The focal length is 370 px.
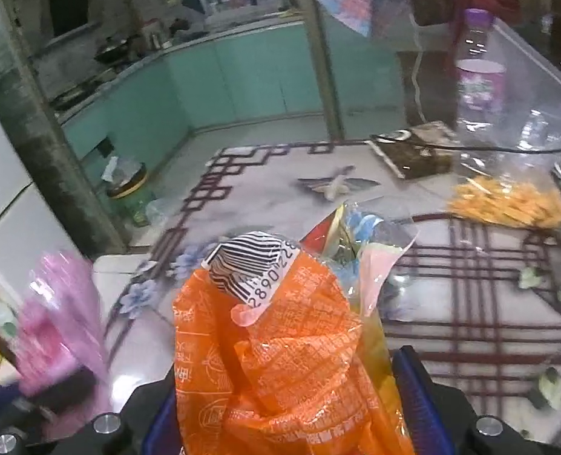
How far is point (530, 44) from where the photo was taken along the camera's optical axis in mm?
781

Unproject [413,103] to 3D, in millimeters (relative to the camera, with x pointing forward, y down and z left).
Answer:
(1041, -385, -399)

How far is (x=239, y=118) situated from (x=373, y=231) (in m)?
2.85

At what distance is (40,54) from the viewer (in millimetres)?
1979

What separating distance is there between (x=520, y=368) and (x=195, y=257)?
42.7 centimetres

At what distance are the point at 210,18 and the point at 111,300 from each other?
2.38m

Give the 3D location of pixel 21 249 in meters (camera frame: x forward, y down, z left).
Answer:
(1.465, 0.074, 1.242)

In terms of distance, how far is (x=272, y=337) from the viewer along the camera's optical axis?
0.09 m

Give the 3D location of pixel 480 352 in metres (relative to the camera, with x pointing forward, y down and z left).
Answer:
(0.300, 0.115, -0.189)

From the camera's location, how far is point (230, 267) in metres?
0.09

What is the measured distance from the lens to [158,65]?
249.5 cm

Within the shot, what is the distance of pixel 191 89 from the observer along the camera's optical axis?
2717mm

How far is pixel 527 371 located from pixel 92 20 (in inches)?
124.66

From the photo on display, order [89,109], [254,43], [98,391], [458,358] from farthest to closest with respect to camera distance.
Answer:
[254,43]
[89,109]
[458,358]
[98,391]

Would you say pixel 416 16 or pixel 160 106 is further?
pixel 160 106

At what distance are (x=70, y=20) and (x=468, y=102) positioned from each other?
9.110 feet

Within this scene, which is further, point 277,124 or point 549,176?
point 277,124

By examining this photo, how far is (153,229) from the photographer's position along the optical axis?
2001mm

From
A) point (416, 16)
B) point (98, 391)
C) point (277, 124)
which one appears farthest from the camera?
point (277, 124)

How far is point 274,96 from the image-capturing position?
8.636 feet

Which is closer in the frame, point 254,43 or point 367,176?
point 367,176

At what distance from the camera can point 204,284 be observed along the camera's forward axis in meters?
0.09

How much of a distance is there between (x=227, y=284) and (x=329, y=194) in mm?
472
